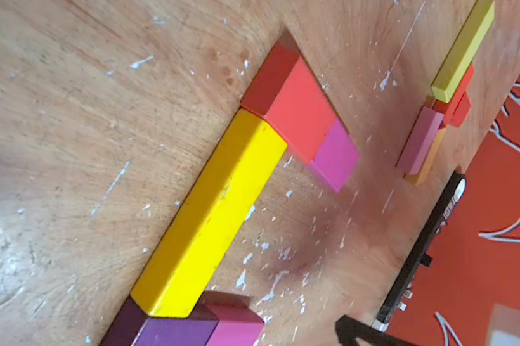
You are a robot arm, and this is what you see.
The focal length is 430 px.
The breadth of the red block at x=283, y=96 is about 2.9 centimeters.
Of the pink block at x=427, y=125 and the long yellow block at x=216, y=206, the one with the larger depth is the pink block.
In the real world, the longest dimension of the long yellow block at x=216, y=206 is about 8.9 centimeters.
